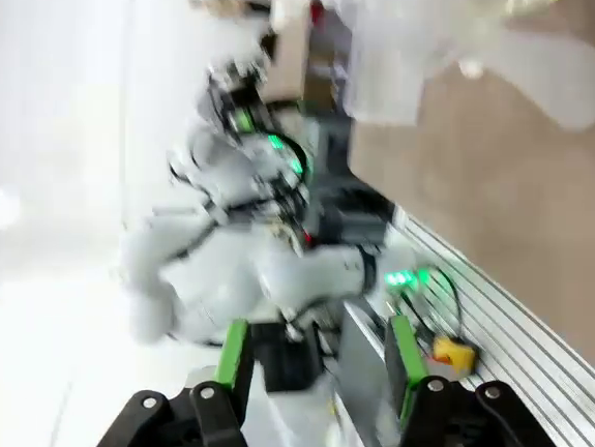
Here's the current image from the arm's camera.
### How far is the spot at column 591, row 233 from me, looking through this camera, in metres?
Around 0.313 metres.

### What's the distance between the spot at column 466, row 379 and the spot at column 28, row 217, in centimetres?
That's roughly 526.1 centimetres.

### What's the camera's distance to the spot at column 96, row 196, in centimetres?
429.6 centimetres from the camera.

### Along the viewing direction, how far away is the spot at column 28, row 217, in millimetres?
It's 4115 millimetres away.

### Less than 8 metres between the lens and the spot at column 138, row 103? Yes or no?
yes

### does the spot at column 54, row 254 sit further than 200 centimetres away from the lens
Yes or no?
yes

